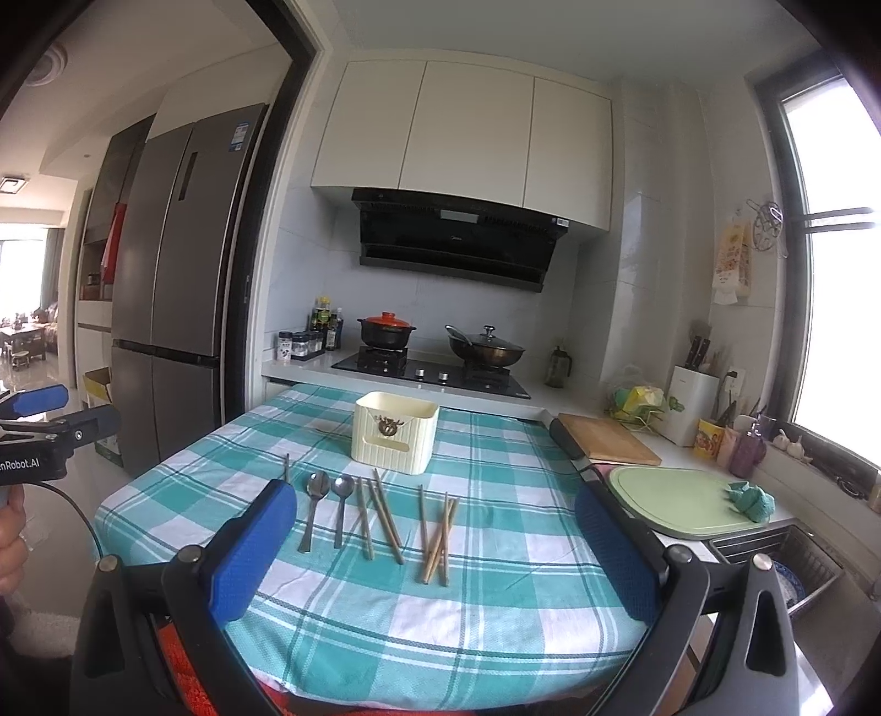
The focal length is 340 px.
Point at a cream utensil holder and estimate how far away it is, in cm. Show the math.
Pixel: (392, 428)
Endpoints: (352, 424), (433, 440)
Size in pixels = sqrt((433 - 352)**2 + (440 - 424)**2) = 83 px
True size ~ 16.7 cm
Distance from the camera = focal length * true size / size in pixels = 340 * 16.7 / 83 = 68.4 cm
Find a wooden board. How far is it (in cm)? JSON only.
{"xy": [604, 441], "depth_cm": 79.8}
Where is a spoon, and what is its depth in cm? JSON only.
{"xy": [319, 483], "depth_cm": 55.0}
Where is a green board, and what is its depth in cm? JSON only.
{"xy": [680, 503], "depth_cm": 48.9}
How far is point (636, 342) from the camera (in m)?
1.145
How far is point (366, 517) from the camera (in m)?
0.497
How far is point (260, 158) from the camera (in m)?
0.915
